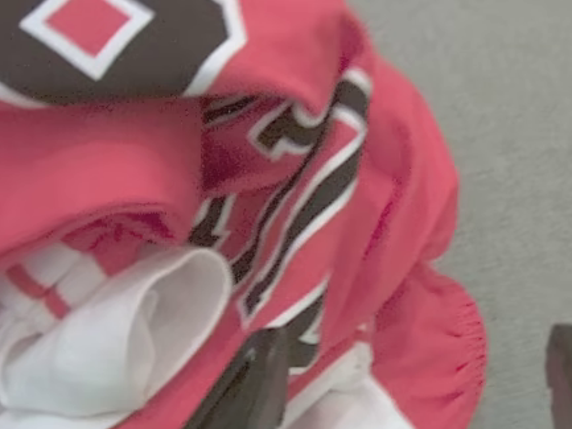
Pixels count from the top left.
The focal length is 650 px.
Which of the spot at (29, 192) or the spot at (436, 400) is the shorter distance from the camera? The spot at (29, 192)
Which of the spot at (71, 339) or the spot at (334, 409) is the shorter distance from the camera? The spot at (71, 339)
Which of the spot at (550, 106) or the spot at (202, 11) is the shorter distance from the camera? The spot at (202, 11)
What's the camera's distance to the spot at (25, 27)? About 14 centimetres
